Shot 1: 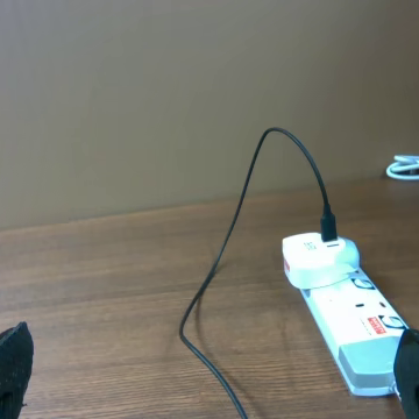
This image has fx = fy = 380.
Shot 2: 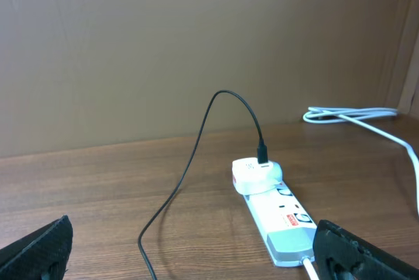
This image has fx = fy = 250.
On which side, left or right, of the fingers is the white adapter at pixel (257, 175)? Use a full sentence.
For alignment with the white adapter at pixel (257, 175), the direction of travel is right.

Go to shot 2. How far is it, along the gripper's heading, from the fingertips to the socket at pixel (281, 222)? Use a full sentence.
Looking down the gripper's axis, the fingertips are behind the socket at pixel (281, 222) by 0.164 meters.

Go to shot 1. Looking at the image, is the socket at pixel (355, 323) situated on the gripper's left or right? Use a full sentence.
Relative to my fingers, the socket at pixel (355, 323) is on my right.

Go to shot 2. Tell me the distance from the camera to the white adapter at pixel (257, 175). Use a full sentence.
The white adapter at pixel (257, 175) has a depth from the camera of 0.350 meters.

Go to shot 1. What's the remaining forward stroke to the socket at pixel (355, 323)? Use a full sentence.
Along the gripper's pointing direction, the socket at pixel (355, 323) lies ahead of the fingertips by 0.171 meters.

